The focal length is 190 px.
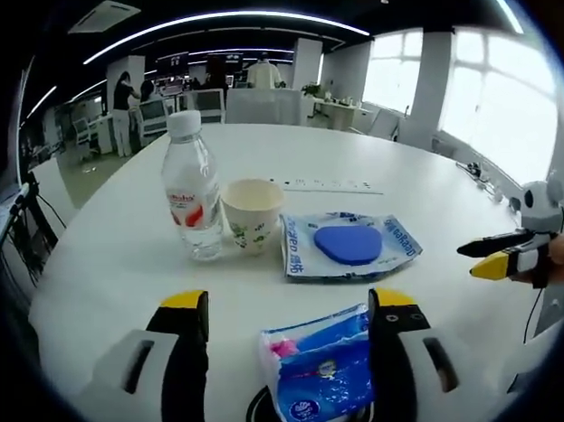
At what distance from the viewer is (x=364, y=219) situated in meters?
0.312

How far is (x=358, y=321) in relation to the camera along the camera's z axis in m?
0.167

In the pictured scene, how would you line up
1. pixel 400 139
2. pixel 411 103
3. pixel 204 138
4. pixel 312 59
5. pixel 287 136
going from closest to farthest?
pixel 204 138
pixel 287 136
pixel 400 139
pixel 411 103
pixel 312 59

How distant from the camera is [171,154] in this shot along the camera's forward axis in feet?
0.492

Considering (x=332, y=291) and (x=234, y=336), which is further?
(x=332, y=291)

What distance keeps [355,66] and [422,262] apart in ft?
17.287

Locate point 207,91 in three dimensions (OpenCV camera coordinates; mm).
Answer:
(-969, -1527, 1975)

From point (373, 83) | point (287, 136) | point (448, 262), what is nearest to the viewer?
point (448, 262)

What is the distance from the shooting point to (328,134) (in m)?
0.804

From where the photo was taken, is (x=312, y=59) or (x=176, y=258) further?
(x=312, y=59)

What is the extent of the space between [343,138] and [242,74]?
2937mm

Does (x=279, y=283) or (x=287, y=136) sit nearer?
(x=279, y=283)

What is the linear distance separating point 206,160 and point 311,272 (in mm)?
170

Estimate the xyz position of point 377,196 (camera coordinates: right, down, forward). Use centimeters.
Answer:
(22.0, -3.3, 39.9)

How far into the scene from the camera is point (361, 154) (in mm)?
626

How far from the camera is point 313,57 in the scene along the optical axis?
4.192 meters

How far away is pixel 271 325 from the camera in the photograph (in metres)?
0.173

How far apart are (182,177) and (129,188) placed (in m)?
0.338

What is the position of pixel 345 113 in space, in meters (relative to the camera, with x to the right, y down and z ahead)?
(1.128, -1.758, 2.982)

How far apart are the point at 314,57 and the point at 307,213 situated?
5.999m

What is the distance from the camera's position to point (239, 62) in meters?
2.476

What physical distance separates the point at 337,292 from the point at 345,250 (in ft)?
0.203

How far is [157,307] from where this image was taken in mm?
166
